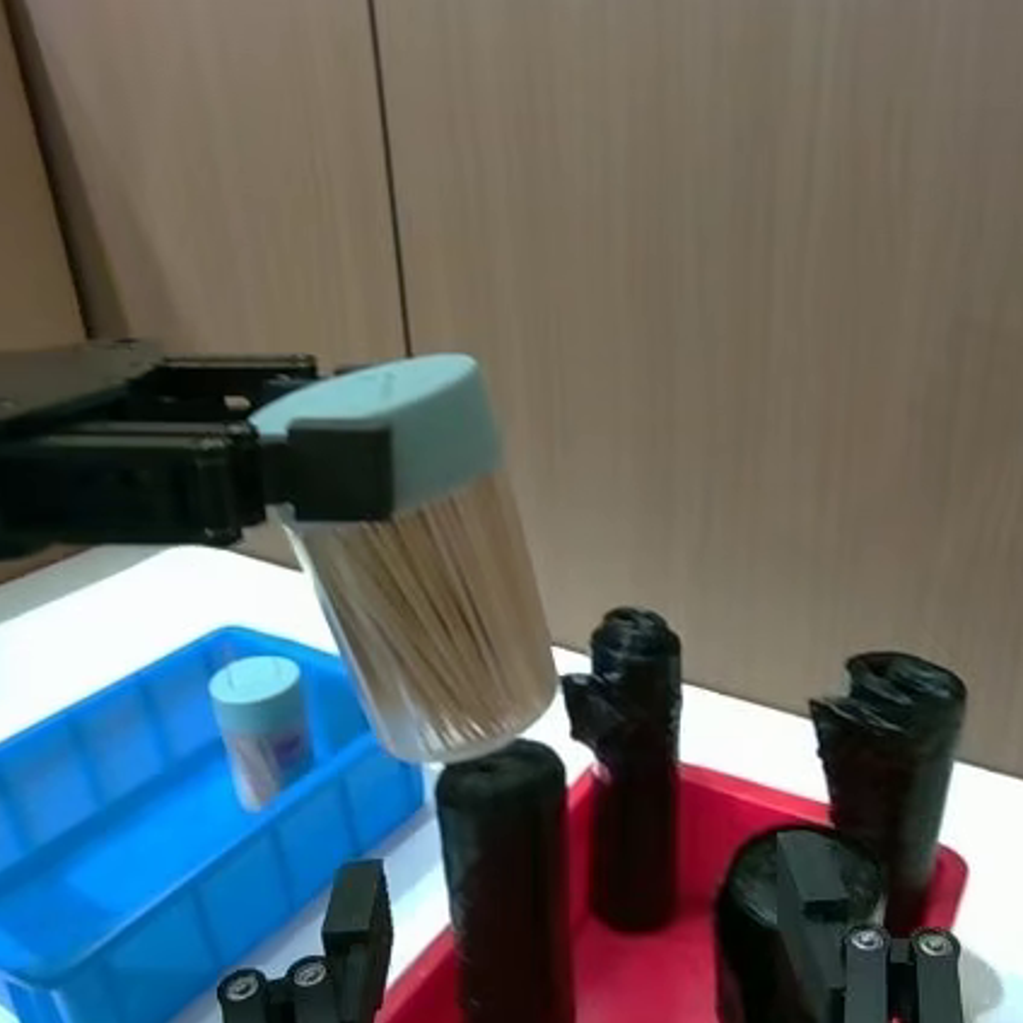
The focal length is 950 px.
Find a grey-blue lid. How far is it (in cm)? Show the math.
Location: (256, 693)
Edges: (213, 703), (299, 690)
Apparent span = √((299 − 213)² + (703 − 690)²) = 87 px
True span ≈ 4.6 cm
Distance from the camera = focal length × true span ÷ apparent span = 950 × 4.6 ÷ 87 = 50.2 cm
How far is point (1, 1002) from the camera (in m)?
0.429
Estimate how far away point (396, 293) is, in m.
0.675
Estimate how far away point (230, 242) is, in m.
0.742
